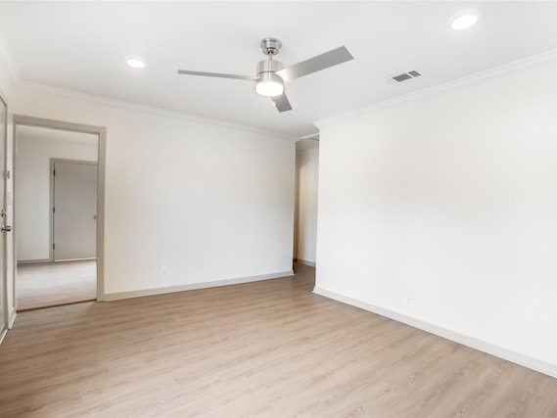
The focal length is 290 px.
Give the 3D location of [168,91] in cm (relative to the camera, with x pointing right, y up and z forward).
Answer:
(-126, 134, 324)

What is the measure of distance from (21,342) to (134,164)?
2.24m

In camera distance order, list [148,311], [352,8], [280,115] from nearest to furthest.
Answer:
[352,8] → [148,311] → [280,115]

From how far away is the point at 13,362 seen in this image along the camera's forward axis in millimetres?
2166

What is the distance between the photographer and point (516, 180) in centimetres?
257

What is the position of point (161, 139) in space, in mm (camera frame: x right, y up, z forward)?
(-1658, 977, 3985)

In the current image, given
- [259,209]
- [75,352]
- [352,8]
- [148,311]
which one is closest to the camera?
[352,8]

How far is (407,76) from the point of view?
2841mm

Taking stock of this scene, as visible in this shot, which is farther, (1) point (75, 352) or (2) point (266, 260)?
(2) point (266, 260)

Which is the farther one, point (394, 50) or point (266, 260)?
point (266, 260)

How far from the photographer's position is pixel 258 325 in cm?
308

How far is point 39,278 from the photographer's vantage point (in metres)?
4.54

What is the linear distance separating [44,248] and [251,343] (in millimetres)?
5478

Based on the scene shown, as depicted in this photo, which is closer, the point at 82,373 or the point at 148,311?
the point at 82,373

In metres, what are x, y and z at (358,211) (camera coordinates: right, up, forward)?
(1.04, -0.04, 3.83)

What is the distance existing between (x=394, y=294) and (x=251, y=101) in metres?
2.86

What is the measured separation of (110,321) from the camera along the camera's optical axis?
3014mm

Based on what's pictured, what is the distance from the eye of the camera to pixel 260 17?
1.93m

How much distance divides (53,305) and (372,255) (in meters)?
3.94

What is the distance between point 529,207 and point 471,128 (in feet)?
2.84

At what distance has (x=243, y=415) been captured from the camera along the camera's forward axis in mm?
1742

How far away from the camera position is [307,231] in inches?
257

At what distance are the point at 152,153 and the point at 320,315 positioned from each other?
307cm
